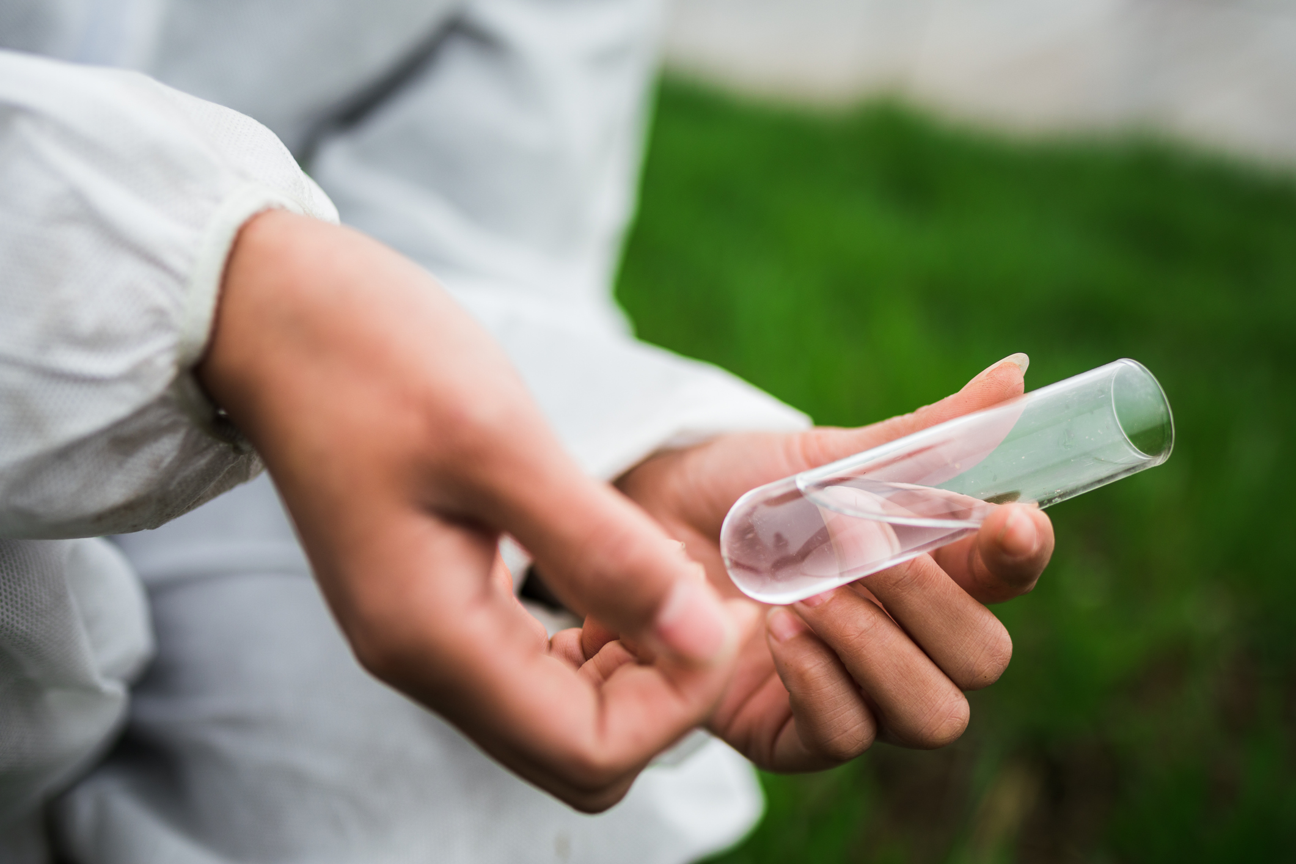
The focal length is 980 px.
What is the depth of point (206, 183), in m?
0.15
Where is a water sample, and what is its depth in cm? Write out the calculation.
Location: (943, 481)
Opposite edges: (724, 563), (1168, 403)
Apparent span = sqrt((1168 - 724)^2 + (563 - 403)^2) = 472 px
Actual span: about 10.0 cm
Distance = focal length * actual span / apparent span = 980 * 10.0 / 472 = 20.8 cm
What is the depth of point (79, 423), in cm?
15.2
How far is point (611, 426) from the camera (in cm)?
27.1
